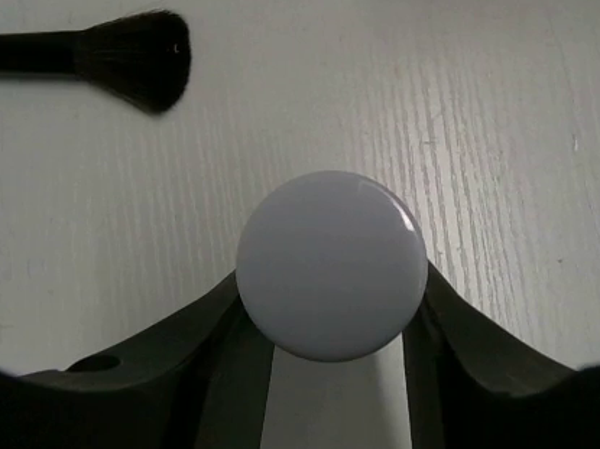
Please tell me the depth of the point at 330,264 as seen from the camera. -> The point at 330,264 sits about 9.4 centimetres away.
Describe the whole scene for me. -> A wrist or gripper camera looks down at a pale surface with faint wood-grain lines. Two dark gripper fingers come in from the bottom and meet at a round, glossy, light grey object near the center. A black brush lies at the upper left, with its handle running off the left edge.
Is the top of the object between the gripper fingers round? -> Yes, its top looks like a smooth circle.
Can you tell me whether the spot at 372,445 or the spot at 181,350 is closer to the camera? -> Going with the spot at 181,350.
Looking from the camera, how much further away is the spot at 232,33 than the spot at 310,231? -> It's 12.3 centimetres deeper.
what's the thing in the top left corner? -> A brush with dark bristles
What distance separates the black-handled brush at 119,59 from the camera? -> Roughly 21.1 centimetres from the viewpoint.
